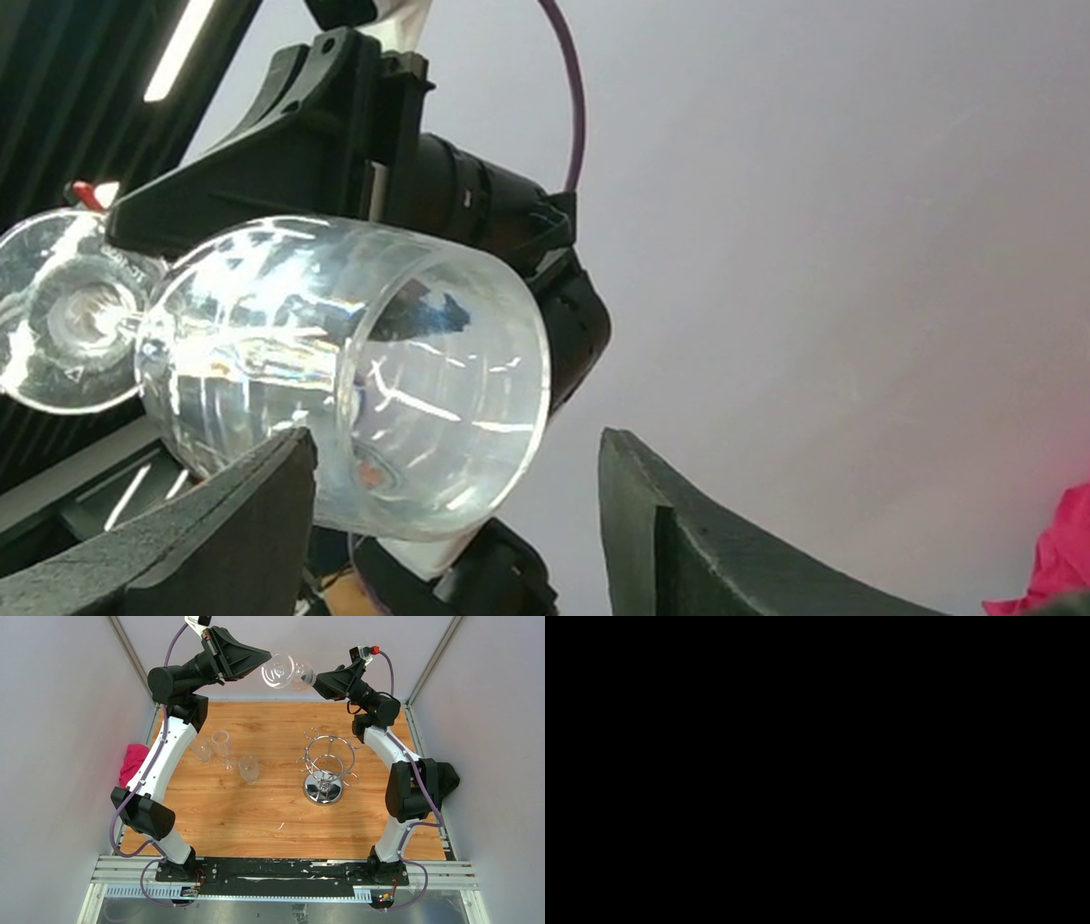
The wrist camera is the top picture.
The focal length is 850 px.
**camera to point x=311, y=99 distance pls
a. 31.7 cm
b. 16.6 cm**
a. 31.7 cm

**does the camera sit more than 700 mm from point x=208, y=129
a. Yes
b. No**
a. Yes

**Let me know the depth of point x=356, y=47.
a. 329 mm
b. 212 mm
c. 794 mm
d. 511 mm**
a. 329 mm

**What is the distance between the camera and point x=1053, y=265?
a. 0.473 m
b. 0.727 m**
b. 0.727 m

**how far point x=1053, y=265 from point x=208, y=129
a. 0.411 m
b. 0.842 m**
b. 0.842 m

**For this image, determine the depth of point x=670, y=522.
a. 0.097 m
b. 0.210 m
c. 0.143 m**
a. 0.097 m

